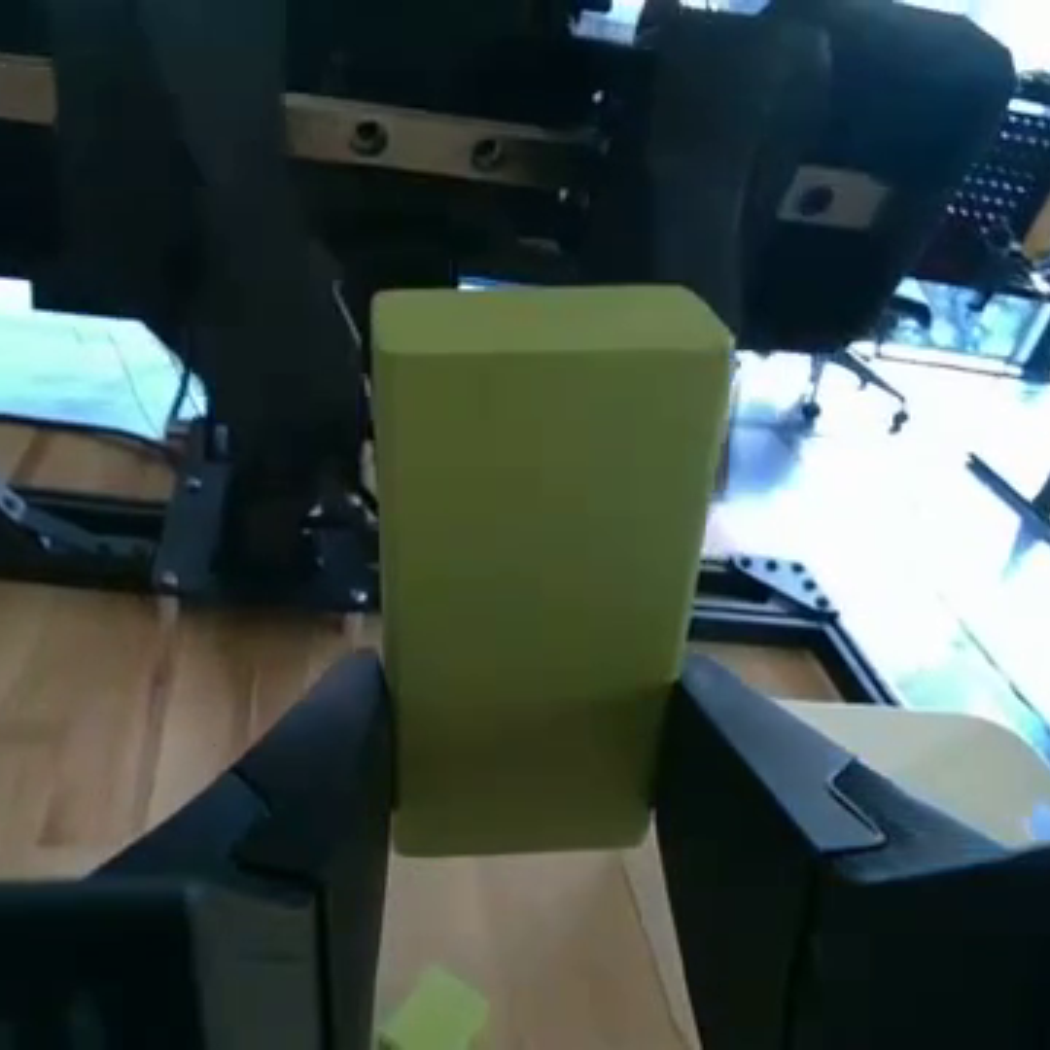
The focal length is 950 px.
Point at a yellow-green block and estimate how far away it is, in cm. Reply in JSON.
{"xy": [549, 383], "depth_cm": 7.7}
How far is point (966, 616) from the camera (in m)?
2.54
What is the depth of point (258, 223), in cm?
11.4
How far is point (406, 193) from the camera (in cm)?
16.1
